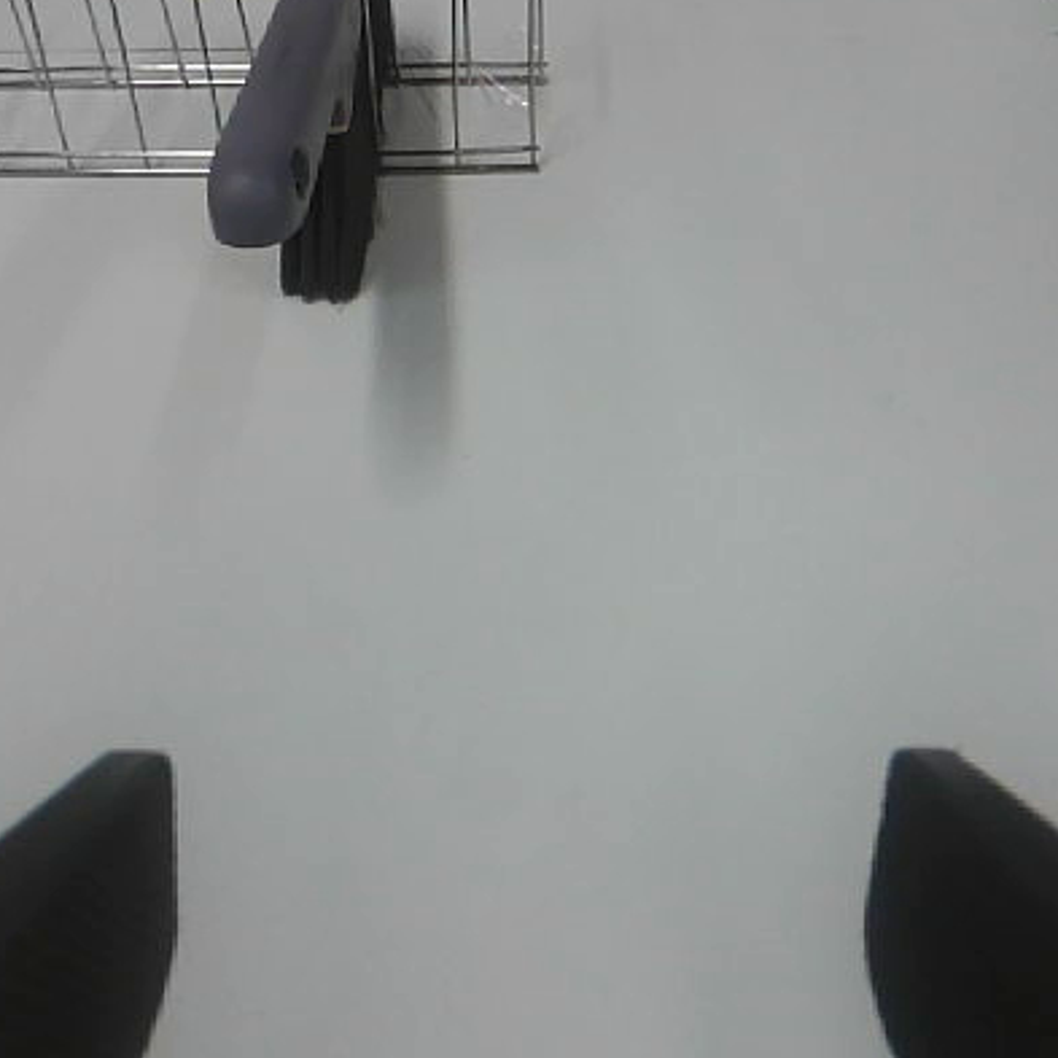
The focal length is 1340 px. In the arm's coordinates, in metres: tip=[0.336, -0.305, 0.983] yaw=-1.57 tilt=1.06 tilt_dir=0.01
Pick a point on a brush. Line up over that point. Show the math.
Brush: at (310, 84)
Going straight down, the gripper lands: below the image
Gap right in the image ≈ -0.067 m
Gap up in the image ≈ 0.342 m
Image right, in the arm's axes = (cos(yaw), sin(yaw)) = (cos(-1.57), sin(-1.57)) = (0.001, -1.000)
Image up, in the arm's axes = (-sin(yaw), cos(yaw)) = (1.000, 0.001)
Move = gap right × image right + gap up × image up = -0.067 × (0.001, -1.000) + 0.342 × (1.000, 0.001) = (0.342, 0.067) m
Goal = tip + move = (0.336, -0.305) + (0.342, 0.067) = (0.678, -0.238) m
Distance to move = √(0.342² + 0.067²) = 0.349 m
Lined up already (within 0.02 m)? 0.349 ≥ 0.02, so no
